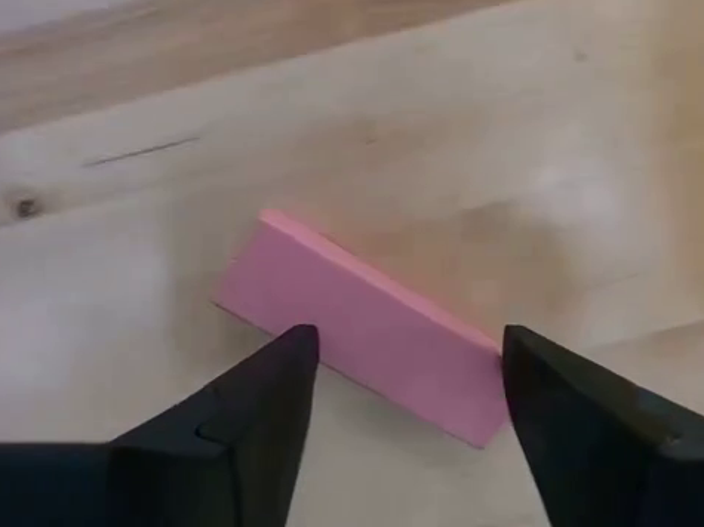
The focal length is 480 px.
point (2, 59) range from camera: 0.112 m
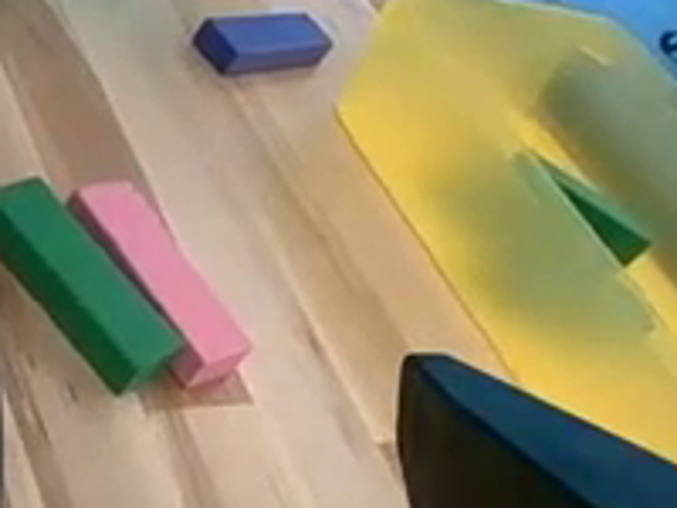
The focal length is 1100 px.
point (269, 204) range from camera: 0.442 m
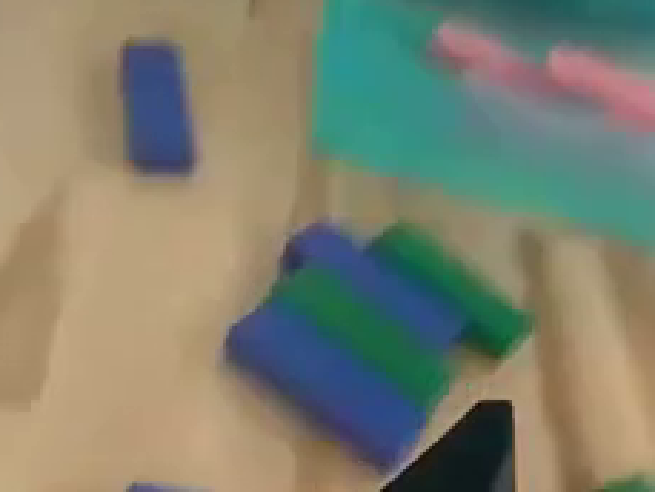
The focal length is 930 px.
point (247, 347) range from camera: 0.343 m
